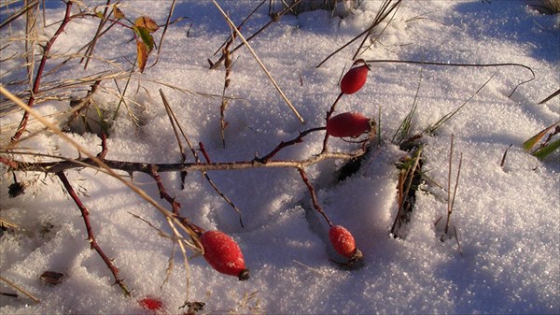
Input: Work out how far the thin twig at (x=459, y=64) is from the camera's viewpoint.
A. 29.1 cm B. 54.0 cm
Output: A
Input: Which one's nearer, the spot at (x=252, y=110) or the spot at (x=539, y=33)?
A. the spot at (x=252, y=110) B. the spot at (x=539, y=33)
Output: A
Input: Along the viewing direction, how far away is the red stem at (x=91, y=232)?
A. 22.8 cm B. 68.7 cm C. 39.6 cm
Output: A
